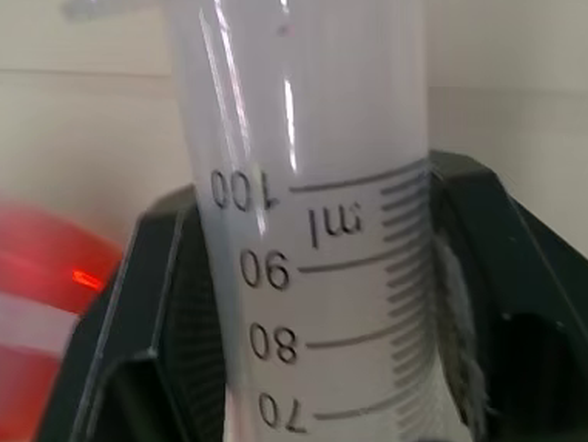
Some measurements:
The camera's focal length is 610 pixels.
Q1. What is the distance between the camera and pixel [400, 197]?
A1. 78mm.

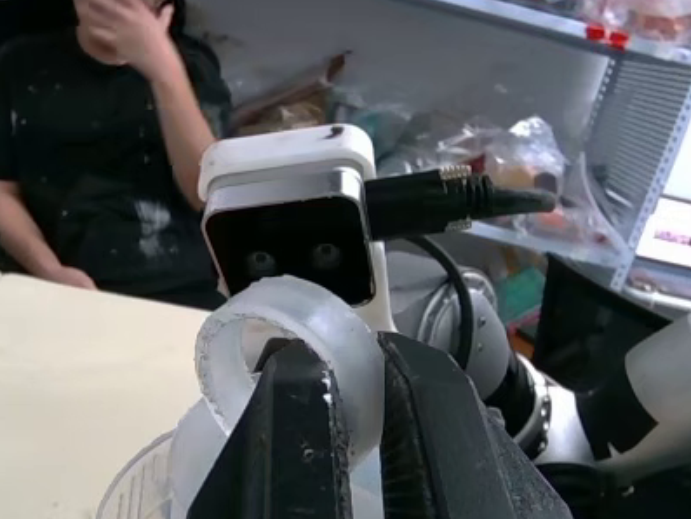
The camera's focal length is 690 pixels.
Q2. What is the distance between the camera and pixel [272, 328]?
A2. 104mm.

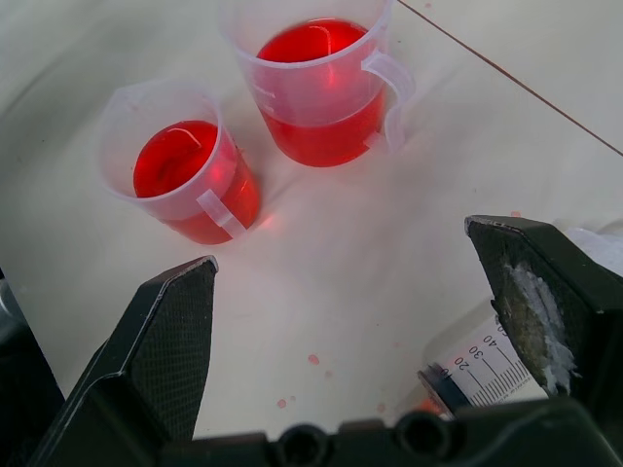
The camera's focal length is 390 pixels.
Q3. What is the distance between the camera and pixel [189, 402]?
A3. 74mm.

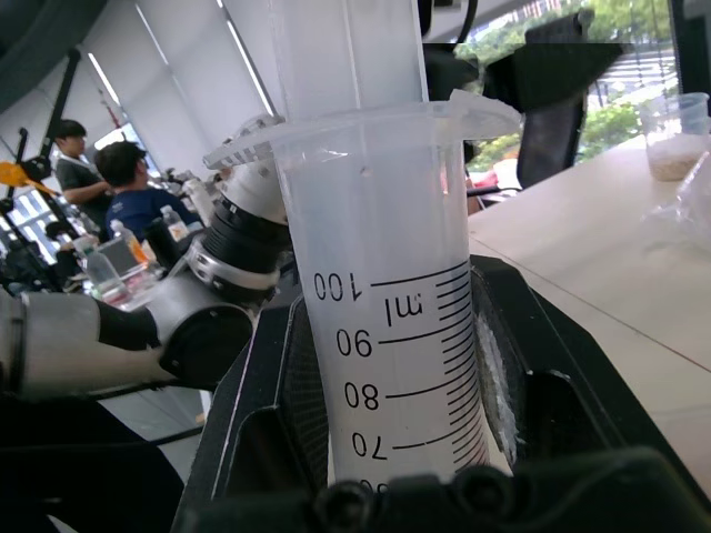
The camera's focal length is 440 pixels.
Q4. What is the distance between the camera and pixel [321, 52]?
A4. 73mm.

